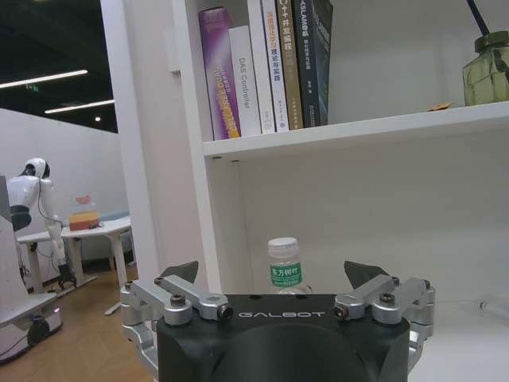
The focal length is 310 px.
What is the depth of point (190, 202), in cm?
68.7
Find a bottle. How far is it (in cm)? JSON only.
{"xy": [287, 278], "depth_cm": 40.4}
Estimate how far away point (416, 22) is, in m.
0.594
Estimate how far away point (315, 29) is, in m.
0.480
